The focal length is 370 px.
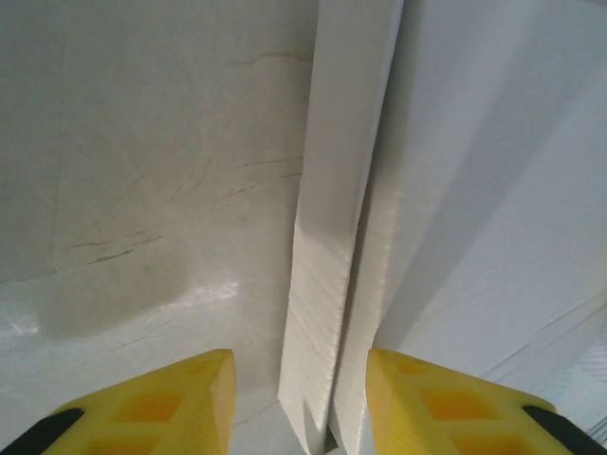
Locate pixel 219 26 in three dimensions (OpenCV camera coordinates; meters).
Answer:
(-0.018, -0.046, 0.084)

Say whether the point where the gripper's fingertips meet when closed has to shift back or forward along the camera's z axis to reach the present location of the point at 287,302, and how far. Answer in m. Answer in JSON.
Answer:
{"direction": "forward", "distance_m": 0.033}

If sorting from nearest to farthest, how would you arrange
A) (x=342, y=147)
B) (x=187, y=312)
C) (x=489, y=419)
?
(x=489, y=419)
(x=342, y=147)
(x=187, y=312)

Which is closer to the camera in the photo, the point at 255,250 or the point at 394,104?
the point at 394,104

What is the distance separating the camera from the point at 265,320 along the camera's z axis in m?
0.124

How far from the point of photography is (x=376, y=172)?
0.085m

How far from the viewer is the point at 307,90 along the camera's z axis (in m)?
0.101

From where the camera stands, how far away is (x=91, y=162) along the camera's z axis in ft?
0.265

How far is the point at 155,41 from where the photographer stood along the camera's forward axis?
0.078 metres

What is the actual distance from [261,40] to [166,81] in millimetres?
25

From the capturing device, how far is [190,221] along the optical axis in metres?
0.098

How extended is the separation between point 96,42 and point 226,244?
0.056 metres

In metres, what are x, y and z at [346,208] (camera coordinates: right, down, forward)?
(0.012, -0.005, 0.090)

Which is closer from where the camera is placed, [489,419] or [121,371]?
[489,419]

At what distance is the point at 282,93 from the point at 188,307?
6.5cm

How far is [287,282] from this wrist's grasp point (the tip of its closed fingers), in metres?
0.035

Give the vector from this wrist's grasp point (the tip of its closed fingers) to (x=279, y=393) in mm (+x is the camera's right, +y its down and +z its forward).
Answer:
(-8, 27, 47)

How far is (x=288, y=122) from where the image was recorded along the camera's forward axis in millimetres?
101

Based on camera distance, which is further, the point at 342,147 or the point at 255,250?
the point at 255,250

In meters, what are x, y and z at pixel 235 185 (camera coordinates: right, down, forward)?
(-0.017, -0.012, 0.100)

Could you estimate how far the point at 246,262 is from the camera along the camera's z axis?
4.38 inches

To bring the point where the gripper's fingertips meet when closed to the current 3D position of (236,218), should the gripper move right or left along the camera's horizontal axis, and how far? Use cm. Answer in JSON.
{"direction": "left", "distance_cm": 1.8}

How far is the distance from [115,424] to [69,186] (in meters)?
0.050

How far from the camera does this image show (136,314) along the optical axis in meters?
0.099

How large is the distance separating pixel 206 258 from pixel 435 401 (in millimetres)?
67

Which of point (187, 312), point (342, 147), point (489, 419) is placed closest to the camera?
point (489, 419)

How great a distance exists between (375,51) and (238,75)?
0.111 ft
